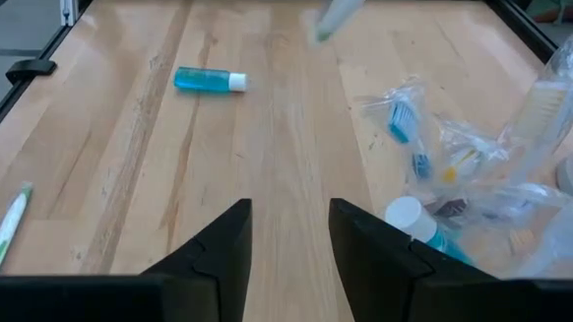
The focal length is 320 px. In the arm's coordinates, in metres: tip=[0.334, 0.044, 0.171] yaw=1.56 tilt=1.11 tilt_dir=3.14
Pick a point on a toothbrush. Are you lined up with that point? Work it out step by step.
Toothbrush: at (16, 210)
Where the gripper would land, going straight down: below the image
Error right in the image ≈ -0.240 m
Error up in the image ≈ 0.103 m
Image right, in the arm's axes = (cos(yaw), sin(yaw)) = (cos(1.56), sin(1.56)) = (0.011, 1.000)
Image up, in the arm's axes = (-sin(yaw), cos(yaw)) = (-1.000, 0.011)
Move = error right * image right + error up * image up = -0.240 * (0.011, 1.000) + 0.103 * (-1.000, 0.011) = (-0.106, -0.239) m
Target = tip + move = (0.334, 0.044) + (-0.106, -0.239) = (0.228, -0.195) m
Distance to move = sqrt((-0.106)^2 + (-0.239)^2) = 0.261 m
Lined up (within 0.02 m)? 0.261 >= 0.02, so no
